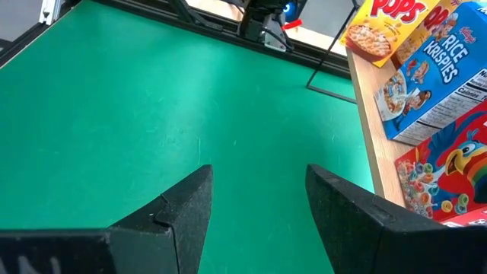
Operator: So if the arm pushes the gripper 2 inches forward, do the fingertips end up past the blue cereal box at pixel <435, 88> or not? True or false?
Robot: False
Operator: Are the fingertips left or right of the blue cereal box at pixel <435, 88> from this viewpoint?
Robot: left
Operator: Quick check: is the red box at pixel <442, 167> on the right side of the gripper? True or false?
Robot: True
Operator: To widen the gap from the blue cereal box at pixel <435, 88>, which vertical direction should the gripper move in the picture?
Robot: down
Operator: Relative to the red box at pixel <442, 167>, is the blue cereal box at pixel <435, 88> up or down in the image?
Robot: up
